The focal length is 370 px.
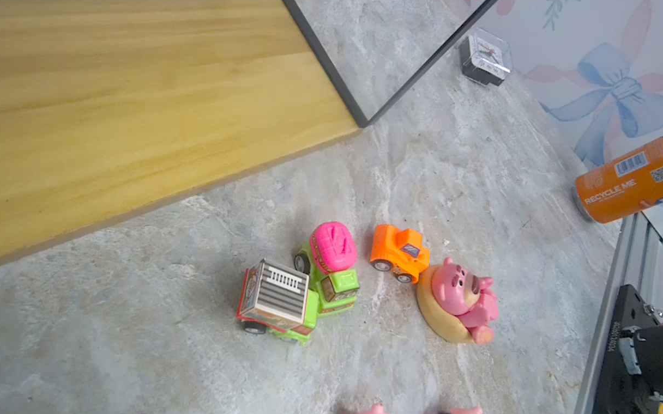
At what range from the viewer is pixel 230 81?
25.9cm

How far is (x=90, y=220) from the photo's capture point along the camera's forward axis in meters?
0.173

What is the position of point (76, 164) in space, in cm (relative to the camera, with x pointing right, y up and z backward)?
(-13.3, 2.1, -17.9)

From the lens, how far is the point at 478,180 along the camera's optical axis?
0.414m

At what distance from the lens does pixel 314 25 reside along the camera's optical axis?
362 mm

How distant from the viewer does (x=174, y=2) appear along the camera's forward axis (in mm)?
259

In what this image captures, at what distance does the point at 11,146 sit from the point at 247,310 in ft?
0.452

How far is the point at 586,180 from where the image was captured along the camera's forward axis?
0.510 m

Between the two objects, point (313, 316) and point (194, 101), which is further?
point (194, 101)

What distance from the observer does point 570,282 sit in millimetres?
434

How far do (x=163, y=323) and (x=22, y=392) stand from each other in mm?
62

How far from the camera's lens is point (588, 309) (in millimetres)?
430

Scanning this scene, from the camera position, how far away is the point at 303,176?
27.8 centimetres

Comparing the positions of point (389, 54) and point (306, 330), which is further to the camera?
point (389, 54)

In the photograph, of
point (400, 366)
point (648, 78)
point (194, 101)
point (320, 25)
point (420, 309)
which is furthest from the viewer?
point (648, 78)

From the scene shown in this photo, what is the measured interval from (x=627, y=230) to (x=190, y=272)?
63.6 cm

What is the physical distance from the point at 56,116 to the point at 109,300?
0.315ft

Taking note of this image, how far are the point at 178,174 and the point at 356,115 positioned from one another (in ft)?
0.544

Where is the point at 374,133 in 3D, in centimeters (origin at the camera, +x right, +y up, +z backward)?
(3.7, 6.2, -34.6)

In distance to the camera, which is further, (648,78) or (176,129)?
(648,78)

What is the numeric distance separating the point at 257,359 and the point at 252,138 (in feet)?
0.441

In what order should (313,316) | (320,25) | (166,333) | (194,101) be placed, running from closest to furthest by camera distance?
(166,333) < (313,316) < (194,101) < (320,25)

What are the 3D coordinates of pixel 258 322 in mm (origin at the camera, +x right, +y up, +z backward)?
(-42, -61, -199)
